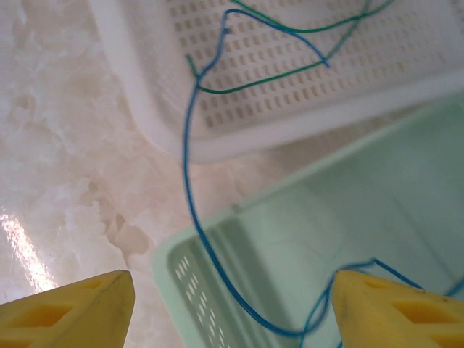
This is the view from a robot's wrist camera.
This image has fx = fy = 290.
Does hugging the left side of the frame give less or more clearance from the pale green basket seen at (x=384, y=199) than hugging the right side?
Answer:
more
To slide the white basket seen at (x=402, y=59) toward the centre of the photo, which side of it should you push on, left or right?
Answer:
right
